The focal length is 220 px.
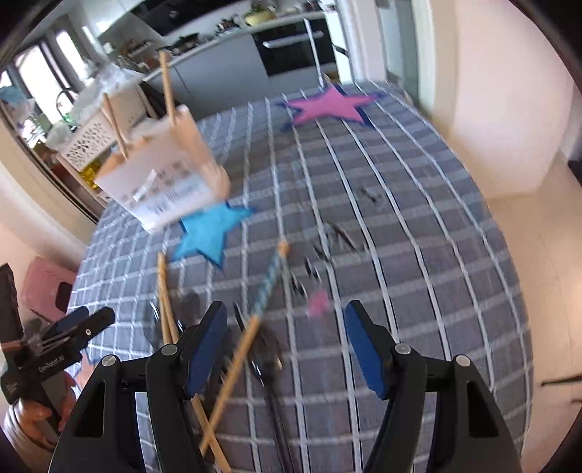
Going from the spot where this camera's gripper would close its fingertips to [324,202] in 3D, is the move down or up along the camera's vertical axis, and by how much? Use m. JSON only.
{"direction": "up", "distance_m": 0.088}

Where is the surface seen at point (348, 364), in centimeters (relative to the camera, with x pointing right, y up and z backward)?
(5.1, -9.2, -15.7)

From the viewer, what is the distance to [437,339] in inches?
5.57

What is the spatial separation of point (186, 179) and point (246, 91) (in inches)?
71.48

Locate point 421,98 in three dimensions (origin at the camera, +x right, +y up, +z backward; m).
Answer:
(0.355, 0.391, -0.399)

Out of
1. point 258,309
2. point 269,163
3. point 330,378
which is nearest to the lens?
point 330,378

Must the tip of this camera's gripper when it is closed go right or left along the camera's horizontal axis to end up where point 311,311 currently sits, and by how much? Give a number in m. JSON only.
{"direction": "right", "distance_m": 0.022}

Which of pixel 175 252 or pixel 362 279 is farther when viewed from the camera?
pixel 175 252

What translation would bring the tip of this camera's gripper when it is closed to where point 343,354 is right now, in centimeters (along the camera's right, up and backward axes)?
(4.6, -4.9, -3.3)

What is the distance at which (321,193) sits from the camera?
0.25 metres

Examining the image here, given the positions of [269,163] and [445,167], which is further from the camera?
[269,163]

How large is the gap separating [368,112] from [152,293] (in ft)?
1.46

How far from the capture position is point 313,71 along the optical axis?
4.664 ft

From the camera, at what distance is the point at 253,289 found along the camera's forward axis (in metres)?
0.22

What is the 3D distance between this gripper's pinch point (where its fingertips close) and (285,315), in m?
0.07

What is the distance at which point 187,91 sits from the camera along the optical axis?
4.775 ft

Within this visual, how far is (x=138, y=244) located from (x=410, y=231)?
1.268ft

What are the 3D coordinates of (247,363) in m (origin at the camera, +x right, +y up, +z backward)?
(-0.033, -0.102, -0.179)

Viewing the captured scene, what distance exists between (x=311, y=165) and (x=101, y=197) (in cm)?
96.8

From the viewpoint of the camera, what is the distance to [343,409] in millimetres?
138

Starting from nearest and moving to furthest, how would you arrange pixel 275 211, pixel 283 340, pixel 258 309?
pixel 283 340 < pixel 258 309 < pixel 275 211

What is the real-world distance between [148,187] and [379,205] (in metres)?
0.28

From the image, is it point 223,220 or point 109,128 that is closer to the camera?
point 223,220

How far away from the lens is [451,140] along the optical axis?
0.45m

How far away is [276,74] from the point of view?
56.63 inches

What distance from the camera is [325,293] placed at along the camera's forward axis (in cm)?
19.3

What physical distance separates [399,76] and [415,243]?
56.0cm
